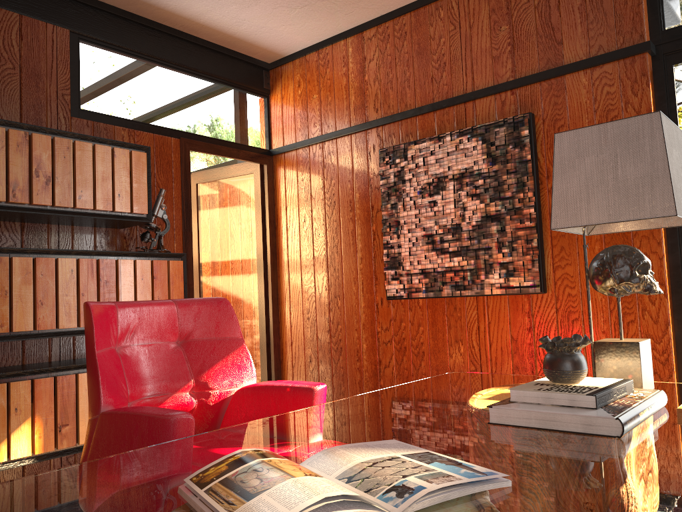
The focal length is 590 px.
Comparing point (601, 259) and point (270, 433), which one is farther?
point (601, 259)

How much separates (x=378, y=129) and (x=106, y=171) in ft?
5.06

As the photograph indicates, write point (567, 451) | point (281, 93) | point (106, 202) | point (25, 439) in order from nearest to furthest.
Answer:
point (567, 451) < point (25, 439) < point (106, 202) < point (281, 93)

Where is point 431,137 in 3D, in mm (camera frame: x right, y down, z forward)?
(489, -640, 3179)

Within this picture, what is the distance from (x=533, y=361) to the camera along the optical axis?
285cm

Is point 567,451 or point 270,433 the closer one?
point 567,451

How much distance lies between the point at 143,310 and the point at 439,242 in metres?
1.63

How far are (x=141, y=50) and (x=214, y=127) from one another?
0.62 m

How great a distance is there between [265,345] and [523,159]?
2095 mm

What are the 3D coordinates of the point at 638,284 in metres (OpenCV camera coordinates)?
(0.80, 0.08, 1.60)

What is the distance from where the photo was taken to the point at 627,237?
2592 mm

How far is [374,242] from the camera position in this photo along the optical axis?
349 cm

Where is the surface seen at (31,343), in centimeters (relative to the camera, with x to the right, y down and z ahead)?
(-146, 41, 279)

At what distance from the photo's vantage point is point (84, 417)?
2.63 meters

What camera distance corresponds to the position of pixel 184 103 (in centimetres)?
359

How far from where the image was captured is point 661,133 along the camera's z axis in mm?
1495

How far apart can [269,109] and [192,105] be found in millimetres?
646

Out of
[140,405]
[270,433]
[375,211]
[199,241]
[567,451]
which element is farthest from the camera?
[199,241]

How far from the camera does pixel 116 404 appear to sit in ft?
5.81

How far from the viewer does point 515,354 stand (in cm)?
291

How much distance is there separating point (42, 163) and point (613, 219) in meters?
2.29

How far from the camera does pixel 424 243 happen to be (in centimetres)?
318

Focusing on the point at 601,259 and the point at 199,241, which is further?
the point at 199,241
